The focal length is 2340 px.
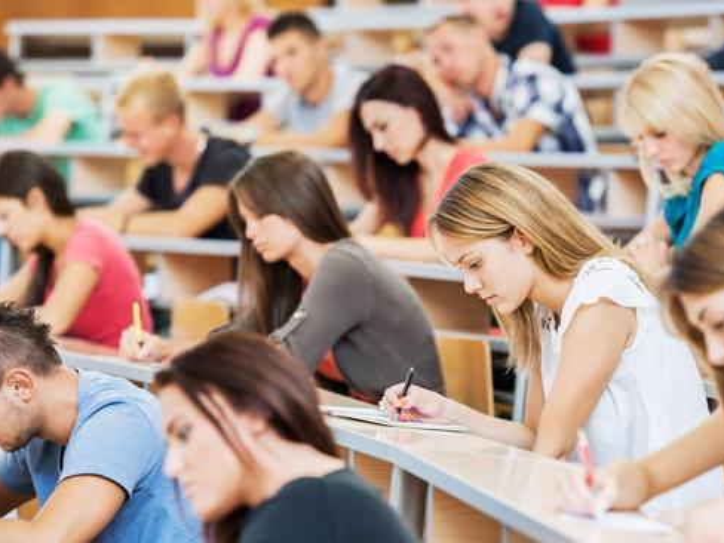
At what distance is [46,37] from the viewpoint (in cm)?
1304

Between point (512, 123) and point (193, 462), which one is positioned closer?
point (193, 462)

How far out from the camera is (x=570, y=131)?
7.86 m

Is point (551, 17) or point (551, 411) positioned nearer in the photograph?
point (551, 411)

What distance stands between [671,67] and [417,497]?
1918mm

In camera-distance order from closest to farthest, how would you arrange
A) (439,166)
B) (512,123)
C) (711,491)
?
(711,491)
(439,166)
(512,123)

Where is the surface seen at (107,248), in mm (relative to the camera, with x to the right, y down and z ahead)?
(-712, -64, 6560)

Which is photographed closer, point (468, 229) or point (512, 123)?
point (468, 229)

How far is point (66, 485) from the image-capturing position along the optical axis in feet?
11.4

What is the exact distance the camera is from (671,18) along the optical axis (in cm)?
971

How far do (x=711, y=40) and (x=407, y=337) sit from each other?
463cm

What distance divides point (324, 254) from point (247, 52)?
17.5 ft

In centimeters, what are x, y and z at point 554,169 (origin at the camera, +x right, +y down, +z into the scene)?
(64, -34, 781)

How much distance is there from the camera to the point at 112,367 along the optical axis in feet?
17.1

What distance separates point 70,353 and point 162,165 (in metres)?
3.00

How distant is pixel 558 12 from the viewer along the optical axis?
1030cm

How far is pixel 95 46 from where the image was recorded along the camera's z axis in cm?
1242

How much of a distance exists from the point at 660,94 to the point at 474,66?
2951 millimetres

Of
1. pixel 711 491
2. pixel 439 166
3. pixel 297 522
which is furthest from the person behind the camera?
pixel 439 166

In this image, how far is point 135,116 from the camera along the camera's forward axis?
25.7ft

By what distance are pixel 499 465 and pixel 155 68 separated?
4.99 m

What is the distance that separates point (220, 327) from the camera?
601 centimetres

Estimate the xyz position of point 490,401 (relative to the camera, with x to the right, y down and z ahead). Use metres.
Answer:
(0.28, 0.28, 5.10)
